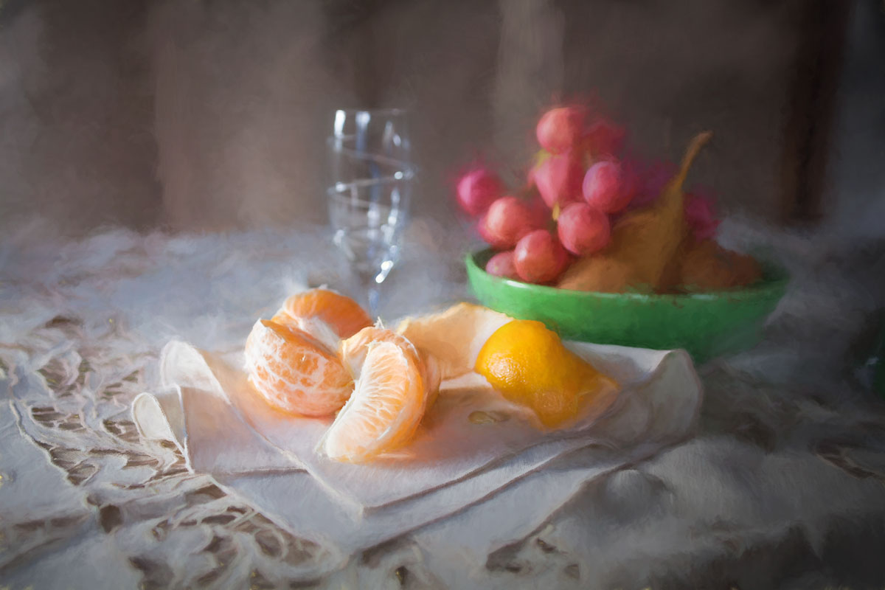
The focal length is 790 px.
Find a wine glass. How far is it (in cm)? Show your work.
Location: (369, 192)
Edge pixels: (369, 110), (371, 314)
Size in pixels = sqrt((371 - 369)^2 + (314 - 110)^2) = 204 px
Real size ≈ 13.6 cm
Depth = focal length * real size / size in pixels = 790 * 13.6 / 204 = 52.7 cm
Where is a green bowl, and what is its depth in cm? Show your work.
Location: (638, 313)
Edge pixels: (476, 297), (762, 324)
Size in pixels = sqrt((762 - 476)^2 + (324 - 297)^2) = 287 px
Real size ≈ 13.8 cm
Depth = focal length * real size / size in pixels = 790 * 13.8 / 287 = 38.0 cm
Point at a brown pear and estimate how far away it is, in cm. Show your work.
Location: (641, 243)
Edge pixels: (599, 289), (711, 133)
Size in pixels = sqrt((711 - 599)^2 + (289 - 133)^2) = 192 px
Real size ≈ 9.5 cm
Depth = focal length * real size / size in pixels = 790 * 9.5 / 192 = 39.1 cm
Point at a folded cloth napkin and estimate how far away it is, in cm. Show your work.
Location: (425, 465)
Edge pixels: (146, 434), (690, 425)
Size in pixels = sqrt((690 - 146)^2 + (434 - 425)^2) = 544 px
Real size ≈ 21.6 cm
Depth = focal length * real size / size in pixels = 790 * 21.6 / 544 = 31.4 cm
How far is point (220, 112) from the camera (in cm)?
63.7
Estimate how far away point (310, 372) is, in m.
0.324
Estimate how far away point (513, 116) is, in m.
0.599
